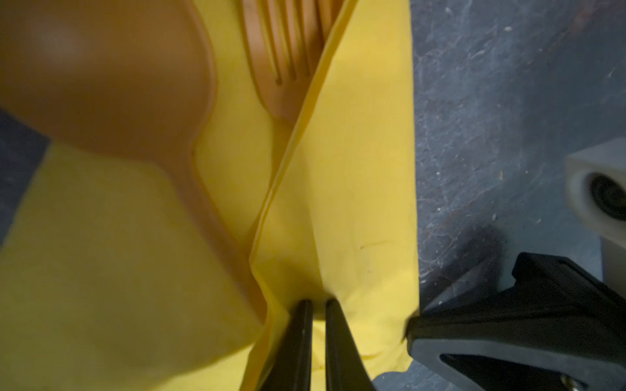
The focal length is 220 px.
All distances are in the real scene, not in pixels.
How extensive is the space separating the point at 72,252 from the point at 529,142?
0.675ft

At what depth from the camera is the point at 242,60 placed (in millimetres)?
64

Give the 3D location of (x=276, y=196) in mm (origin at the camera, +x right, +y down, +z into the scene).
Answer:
(-14, 3, 77)

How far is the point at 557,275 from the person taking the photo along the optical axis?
0.122m

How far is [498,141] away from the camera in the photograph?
116 millimetres

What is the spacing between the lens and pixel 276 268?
0.083 meters

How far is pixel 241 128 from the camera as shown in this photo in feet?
0.226

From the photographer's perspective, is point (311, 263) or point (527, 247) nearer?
point (311, 263)

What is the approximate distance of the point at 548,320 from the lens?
10.2 centimetres

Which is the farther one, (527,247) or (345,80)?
(527,247)

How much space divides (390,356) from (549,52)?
0.171 metres

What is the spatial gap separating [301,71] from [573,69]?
0.527ft

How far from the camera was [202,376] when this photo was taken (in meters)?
0.086

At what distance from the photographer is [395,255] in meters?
0.102

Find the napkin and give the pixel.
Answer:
[356, 169]

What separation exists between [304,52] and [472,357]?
16.6 centimetres

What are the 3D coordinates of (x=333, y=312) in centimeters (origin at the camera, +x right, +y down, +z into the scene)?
(0.6, 4.4, 8.3)
